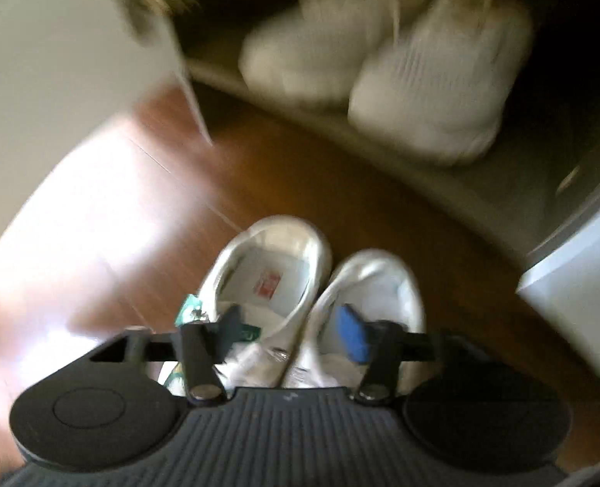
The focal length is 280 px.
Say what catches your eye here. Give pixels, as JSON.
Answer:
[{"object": "low shelf", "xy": [414, 161]}, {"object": "white panel", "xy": [568, 284]}]

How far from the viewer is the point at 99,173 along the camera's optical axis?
588 millimetres

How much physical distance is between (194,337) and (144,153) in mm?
657

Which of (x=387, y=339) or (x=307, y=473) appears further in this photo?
(x=387, y=339)

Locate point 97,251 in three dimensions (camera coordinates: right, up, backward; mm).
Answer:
(-406, -17, -482)

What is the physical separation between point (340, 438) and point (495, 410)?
0.035 meters

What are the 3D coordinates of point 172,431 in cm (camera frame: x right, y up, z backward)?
(-2.4, -3.6, -4.3)

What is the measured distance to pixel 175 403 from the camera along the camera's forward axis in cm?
5.2

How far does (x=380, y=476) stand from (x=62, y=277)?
2.192 ft

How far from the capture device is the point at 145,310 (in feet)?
1.391

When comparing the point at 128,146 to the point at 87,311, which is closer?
the point at 87,311

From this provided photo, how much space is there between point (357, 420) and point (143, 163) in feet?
2.239

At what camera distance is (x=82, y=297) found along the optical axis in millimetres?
438

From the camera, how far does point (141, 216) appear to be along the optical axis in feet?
1.683

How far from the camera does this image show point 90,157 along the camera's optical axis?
62.6cm

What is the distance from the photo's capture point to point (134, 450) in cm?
3.5

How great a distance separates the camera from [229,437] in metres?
0.044

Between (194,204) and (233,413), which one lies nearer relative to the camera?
(233,413)
